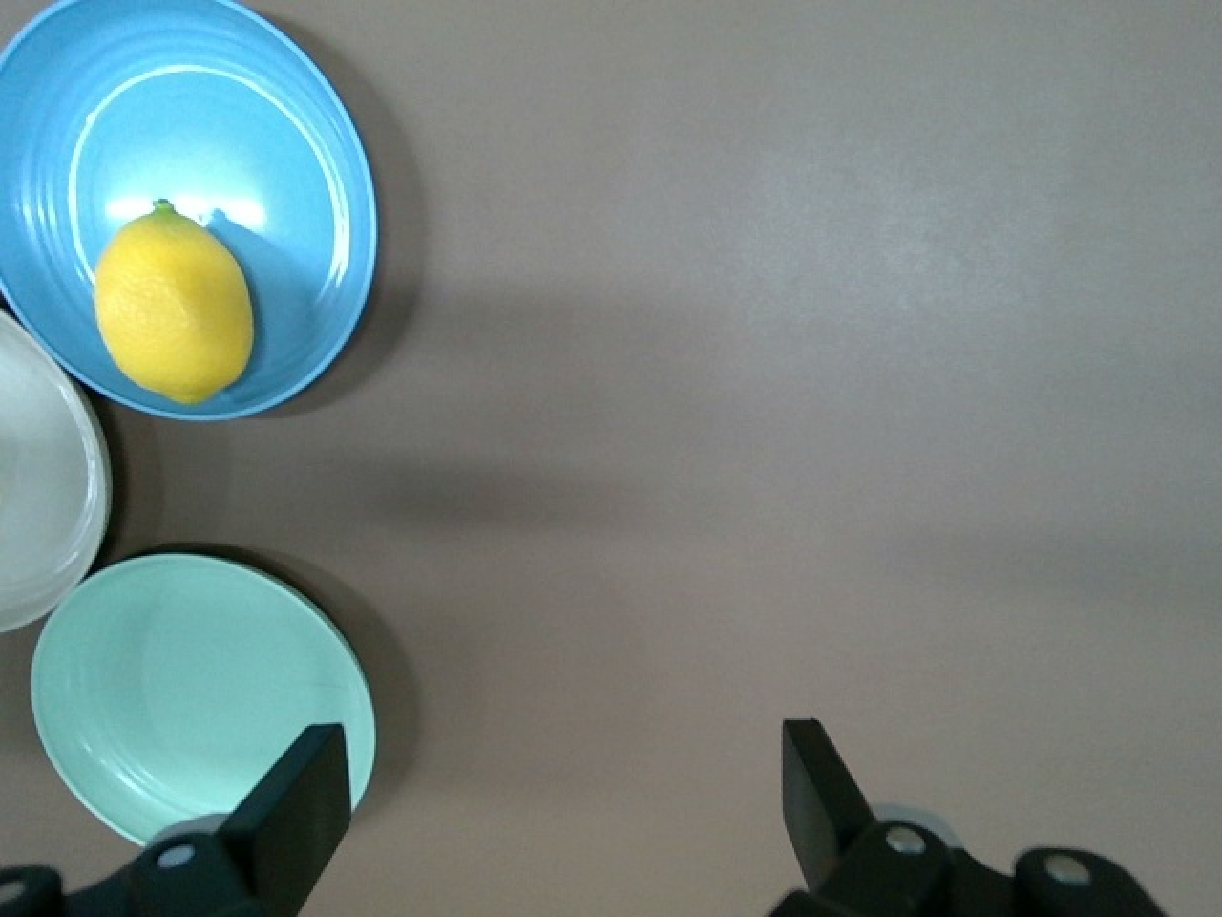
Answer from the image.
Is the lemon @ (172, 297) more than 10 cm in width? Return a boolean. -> false
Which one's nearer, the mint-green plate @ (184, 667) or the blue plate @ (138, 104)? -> The blue plate, I think.
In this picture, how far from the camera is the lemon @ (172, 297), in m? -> The camera is 0.32 m from the lemon @ (172, 297).
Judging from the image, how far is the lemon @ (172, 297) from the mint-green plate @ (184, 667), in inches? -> Roughly 9 in in a straight line.
